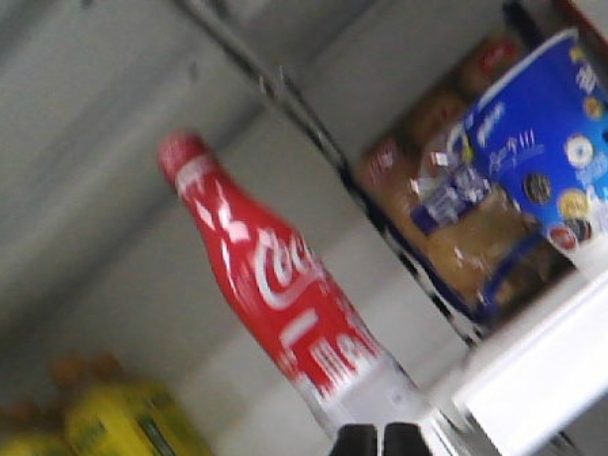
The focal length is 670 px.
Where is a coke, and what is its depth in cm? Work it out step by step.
Pixel: (280, 312)
Opposite edges: (236, 315), (316, 257)
Apparent size = √((316 − 236)² + (315 − 257)²) = 99 px
Physical size ≈ 5.2 cm
Depth = focal length × physical size / apparent size = 670 × 5.2 / 99 = 35.2 cm
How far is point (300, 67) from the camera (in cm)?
63.4
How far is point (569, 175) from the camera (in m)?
0.357
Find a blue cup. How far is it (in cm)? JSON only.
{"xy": [558, 136], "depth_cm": 35.7}
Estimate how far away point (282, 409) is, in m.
0.663
